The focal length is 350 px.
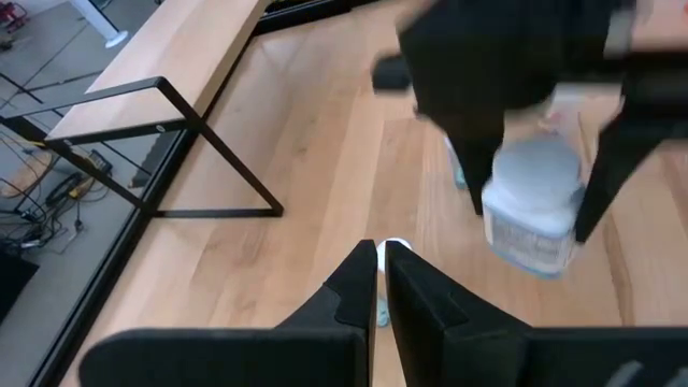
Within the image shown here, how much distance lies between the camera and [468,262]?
0.906ft

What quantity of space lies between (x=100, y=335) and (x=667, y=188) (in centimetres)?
53.7

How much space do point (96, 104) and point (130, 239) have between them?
16.7cm

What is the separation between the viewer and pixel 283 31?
24.70 inches

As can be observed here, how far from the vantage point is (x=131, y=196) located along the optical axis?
425 millimetres

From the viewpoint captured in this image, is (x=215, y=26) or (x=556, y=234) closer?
(x=556, y=234)

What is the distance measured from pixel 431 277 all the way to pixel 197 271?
0.351 m

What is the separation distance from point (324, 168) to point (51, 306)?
2032 mm

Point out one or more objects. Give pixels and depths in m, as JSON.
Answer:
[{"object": "pale-blue medicine bottle", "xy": [529, 210], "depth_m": 0.170}]

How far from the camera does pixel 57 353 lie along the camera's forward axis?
352mm

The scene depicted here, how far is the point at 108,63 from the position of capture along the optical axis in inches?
137.91

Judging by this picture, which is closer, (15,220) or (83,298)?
(83,298)

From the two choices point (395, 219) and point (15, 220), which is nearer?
point (395, 219)

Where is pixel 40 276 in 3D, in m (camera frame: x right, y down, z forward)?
(-1.669, 0.432, 1.875)

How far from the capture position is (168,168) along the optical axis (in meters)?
0.481

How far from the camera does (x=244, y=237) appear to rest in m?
0.377

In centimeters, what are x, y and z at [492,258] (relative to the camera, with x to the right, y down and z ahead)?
(11.5, 4.8, 27.1)

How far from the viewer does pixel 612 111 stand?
305 mm
